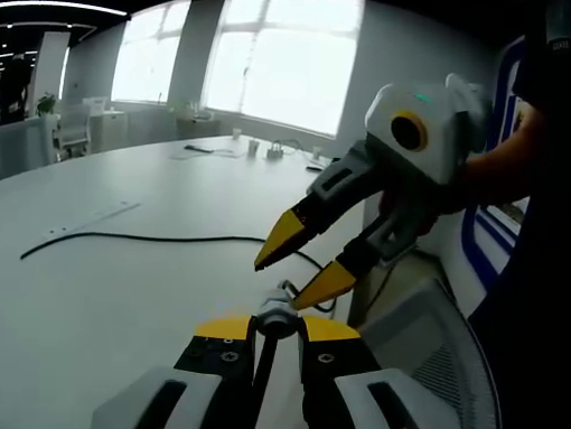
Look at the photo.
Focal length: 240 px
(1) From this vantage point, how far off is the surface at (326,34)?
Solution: 1991 millimeters
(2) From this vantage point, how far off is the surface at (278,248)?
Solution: 173 millimeters
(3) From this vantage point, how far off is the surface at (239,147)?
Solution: 1556 millimeters
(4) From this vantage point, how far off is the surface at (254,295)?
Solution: 392 millimeters
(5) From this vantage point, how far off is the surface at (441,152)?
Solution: 118 millimeters
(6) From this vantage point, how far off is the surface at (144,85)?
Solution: 2960 millimeters
